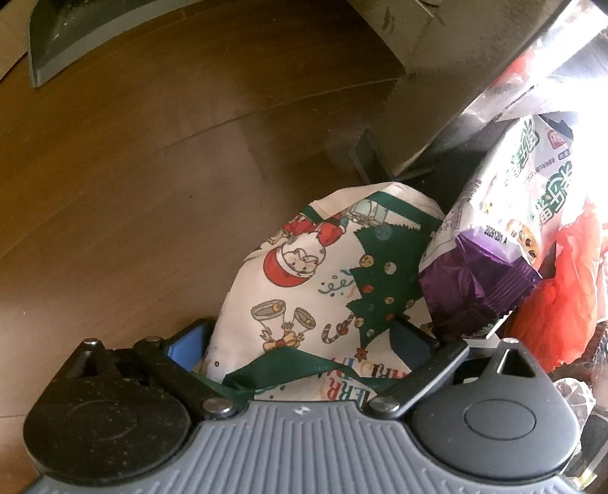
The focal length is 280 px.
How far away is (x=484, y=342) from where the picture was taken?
89mm

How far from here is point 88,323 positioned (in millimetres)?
131

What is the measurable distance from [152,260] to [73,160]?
0.103 meters

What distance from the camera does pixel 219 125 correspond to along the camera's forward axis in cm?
15.3

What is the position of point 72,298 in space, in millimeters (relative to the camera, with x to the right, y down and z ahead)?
(-140, 27, 132)

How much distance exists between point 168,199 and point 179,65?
4.12 inches

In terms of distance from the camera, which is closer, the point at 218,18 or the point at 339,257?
the point at 339,257

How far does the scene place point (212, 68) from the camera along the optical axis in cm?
15.8

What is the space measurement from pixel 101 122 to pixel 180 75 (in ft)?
0.210

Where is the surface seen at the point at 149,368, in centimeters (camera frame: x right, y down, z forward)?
(-4.6, 3.5, 7.4)

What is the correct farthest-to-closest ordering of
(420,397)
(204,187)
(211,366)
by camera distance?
(204,187), (211,366), (420,397)

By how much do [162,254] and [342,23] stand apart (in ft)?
0.704

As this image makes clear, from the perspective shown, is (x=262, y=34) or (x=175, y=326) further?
(x=262, y=34)

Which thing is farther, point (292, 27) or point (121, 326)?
point (292, 27)

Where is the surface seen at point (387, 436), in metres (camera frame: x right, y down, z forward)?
(0.018, 0.038, 0.049)

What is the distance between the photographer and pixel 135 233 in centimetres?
14.0

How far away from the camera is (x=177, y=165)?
14.7cm

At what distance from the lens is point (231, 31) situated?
0.162m

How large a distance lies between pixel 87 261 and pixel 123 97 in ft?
0.378

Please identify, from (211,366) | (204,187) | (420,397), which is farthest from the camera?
(204,187)

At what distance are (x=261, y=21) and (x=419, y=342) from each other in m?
0.238

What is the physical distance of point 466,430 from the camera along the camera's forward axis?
4.5cm

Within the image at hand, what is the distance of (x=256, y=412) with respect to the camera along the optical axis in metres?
0.058
